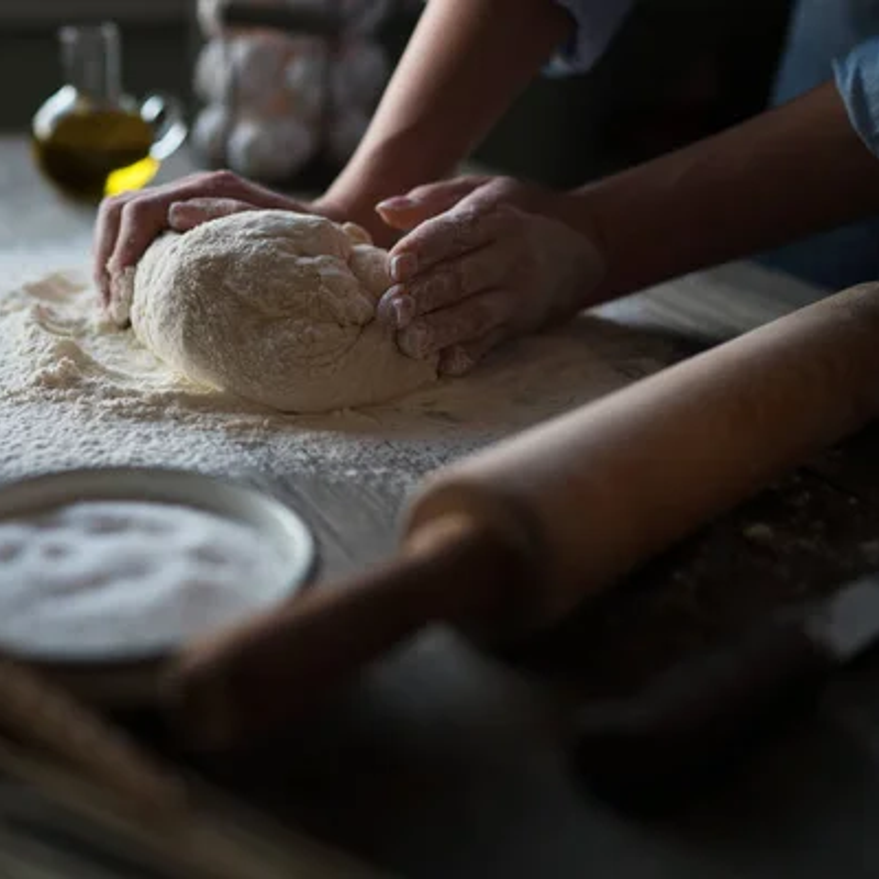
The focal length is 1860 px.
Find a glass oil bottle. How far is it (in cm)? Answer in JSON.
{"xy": [102, 121], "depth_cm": 175.3}
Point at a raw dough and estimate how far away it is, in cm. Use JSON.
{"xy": [273, 313], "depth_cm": 120.9}
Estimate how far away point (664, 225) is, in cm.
135.5
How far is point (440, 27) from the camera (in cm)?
146.5
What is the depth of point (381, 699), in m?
0.936
